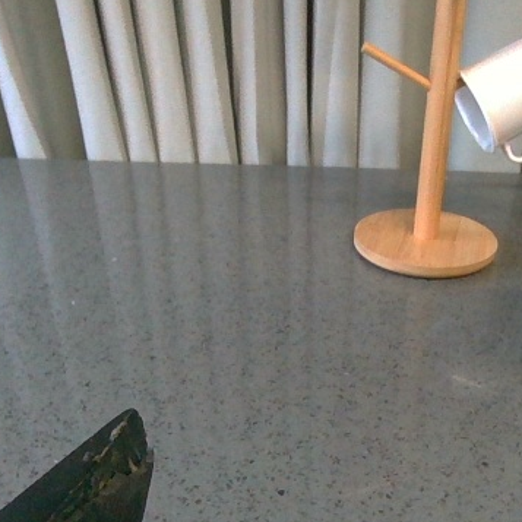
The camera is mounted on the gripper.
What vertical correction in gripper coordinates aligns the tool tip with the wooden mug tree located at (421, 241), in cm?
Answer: 15 centimetres down.
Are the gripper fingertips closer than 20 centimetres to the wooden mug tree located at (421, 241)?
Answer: Nope.
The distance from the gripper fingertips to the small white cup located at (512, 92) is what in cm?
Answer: Around 40 centimetres.
